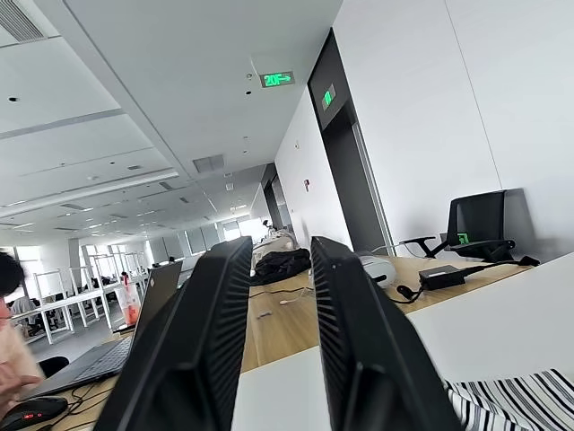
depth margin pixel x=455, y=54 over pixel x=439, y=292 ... 0.93 m
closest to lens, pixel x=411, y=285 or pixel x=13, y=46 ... pixel x=411, y=285
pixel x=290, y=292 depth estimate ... 0.97 m
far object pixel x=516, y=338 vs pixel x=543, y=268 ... pixel x=543, y=268
